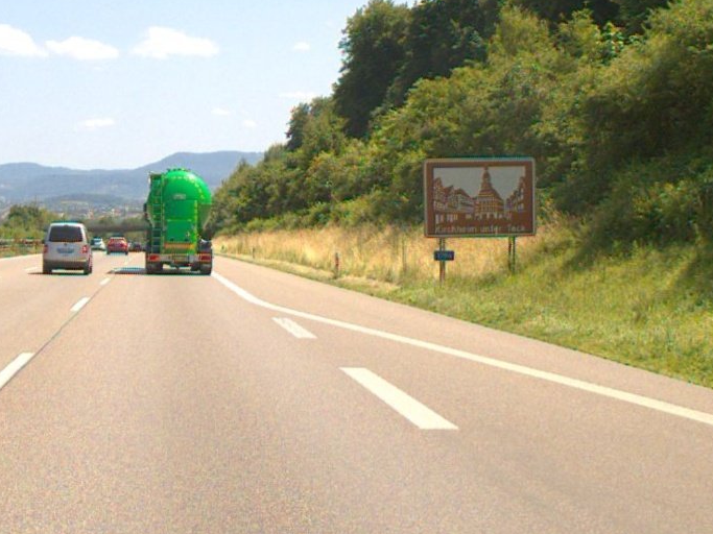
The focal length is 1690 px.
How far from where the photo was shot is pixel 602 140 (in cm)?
5394

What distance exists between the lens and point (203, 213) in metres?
63.6

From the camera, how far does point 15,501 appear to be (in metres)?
9.51

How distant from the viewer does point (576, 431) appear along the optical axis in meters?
13.8

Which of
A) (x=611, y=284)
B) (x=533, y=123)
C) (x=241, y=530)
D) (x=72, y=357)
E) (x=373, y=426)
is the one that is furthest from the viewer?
(x=533, y=123)

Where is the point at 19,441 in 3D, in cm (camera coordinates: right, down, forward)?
(-246, 123, 1220)

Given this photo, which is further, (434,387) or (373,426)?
(434,387)

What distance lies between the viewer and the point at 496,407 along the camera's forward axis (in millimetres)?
15436

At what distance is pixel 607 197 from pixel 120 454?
37.2 m

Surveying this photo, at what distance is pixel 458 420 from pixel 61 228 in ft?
154

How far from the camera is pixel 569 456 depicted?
12.1 m

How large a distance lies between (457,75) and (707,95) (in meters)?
32.8

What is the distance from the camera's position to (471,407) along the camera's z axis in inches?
607

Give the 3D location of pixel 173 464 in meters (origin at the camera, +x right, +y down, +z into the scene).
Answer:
(-1.21, 1.25, 11.16)

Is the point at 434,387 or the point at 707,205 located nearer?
the point at 434,387

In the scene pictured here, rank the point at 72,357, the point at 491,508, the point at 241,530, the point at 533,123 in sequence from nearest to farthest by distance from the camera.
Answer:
the point at 241,530 < the point at 491,508 < the point at 72,357 < the point at 533,123

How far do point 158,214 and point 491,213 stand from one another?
66.1 ft

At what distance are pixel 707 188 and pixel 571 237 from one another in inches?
375

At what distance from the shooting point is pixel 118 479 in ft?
34.6

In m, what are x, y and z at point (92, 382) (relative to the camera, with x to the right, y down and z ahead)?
(-2.72, 1.14, 17.30)

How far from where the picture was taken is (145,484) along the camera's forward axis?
33.6ft

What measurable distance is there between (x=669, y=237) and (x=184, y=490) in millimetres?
30096

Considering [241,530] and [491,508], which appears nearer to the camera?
[241,530]
